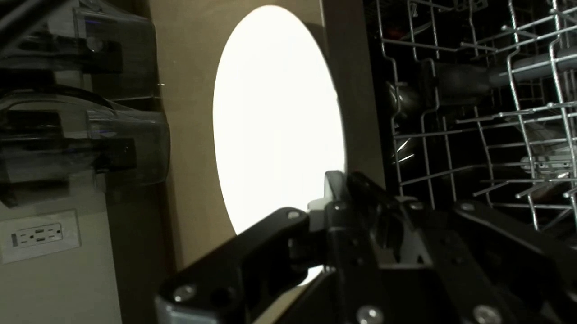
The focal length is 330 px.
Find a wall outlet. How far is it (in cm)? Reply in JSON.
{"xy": [38, 235], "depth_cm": 64.5}
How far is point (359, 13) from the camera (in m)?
0.238
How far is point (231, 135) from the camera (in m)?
0.312
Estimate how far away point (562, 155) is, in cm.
39.4
